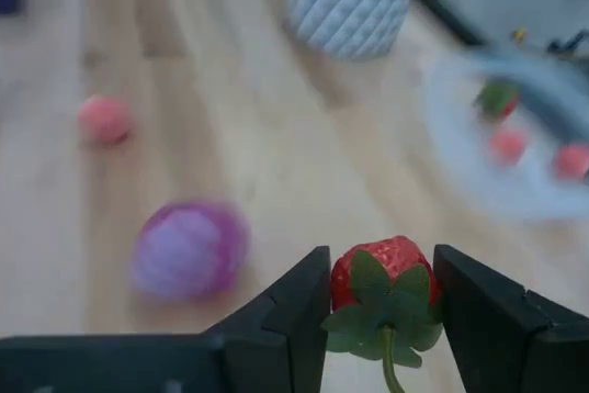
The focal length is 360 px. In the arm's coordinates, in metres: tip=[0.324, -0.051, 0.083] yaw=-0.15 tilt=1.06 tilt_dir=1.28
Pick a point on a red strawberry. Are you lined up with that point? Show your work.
Red strawberry: pixel (387, 261)
Going straight down, the gripper lands at: (383, 259)
Gap right in the image: about -0.003 m
Gap up in the image: about -0.007 m
Image right, in the arm's axes = (cos(yaw), sin(yaw)) = (cos(-0.15), sin(-0.15)) = (0.989, -0.149)
Image up, in the arm's axes = (-sin(yaw), cos(yaw)) = (0.149, 0.989)
Move = gap right * image right + gap up * image up = -0.003 * (0.989, -0.149) + (-0.007) * (0.149, 0.989) = (-0.004, -0.006) m
New position = tip + move = (0.324, -0.051) + (-0.004, -0.006) = (0.320, -0.057) m
Length of the move = sqrt((-0.004)^2 + (-0.006)^2) = 0.007 m
Lined up (within 0.02 m)? 0.007 < 0.02, so yes
